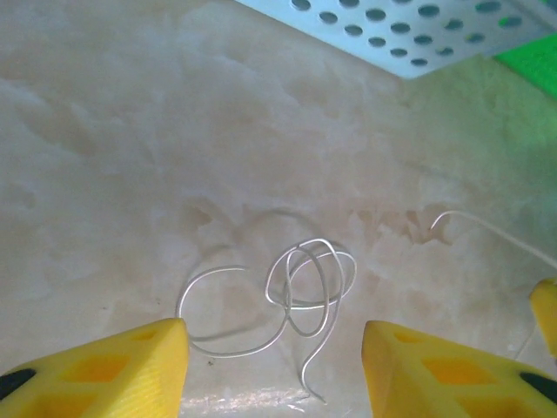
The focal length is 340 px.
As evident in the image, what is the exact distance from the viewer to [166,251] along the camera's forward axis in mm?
150

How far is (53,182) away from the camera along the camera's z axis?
0.434 ft

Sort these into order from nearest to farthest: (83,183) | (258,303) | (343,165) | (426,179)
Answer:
1. (83,183)
2. (258,303)
3. (343,165)
4. (426,179)

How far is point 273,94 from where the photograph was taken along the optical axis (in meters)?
0.17

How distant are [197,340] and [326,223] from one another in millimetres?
87

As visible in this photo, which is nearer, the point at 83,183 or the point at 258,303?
the point at 83,183

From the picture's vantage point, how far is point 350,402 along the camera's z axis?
19.1 centimetres

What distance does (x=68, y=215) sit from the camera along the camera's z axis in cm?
13.4

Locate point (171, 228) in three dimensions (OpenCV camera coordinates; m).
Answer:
(-0.044, 0.007, 0.151)

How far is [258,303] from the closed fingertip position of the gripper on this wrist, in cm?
7.6

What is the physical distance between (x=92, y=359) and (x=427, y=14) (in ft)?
0.56

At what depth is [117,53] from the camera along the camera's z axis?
14.2cm

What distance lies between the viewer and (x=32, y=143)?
129mm

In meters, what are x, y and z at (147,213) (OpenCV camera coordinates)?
(-0.054, 0.001, 0.147)

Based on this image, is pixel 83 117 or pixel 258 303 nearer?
pixel 83 117

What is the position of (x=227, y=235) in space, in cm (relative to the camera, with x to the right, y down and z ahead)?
(-2.1, 1.1, 16.2)

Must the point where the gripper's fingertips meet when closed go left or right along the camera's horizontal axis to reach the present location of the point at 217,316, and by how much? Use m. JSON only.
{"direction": "left", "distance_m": 0.027}

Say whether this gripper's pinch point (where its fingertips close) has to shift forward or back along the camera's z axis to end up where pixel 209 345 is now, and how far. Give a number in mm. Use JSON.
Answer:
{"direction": "forward", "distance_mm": 64}

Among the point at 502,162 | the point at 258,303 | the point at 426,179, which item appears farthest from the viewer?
the point at 502,162

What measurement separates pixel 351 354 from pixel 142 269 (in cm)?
12.3

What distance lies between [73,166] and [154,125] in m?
0.04

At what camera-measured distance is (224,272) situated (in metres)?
0.16

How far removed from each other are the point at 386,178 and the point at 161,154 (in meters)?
0.13

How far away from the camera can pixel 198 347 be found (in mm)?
155

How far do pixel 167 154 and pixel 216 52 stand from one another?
5.4 centimetres

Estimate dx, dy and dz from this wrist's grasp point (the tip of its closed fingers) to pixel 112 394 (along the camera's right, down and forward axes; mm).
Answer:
(-28, -3, -36)

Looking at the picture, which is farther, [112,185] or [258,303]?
[258,303]
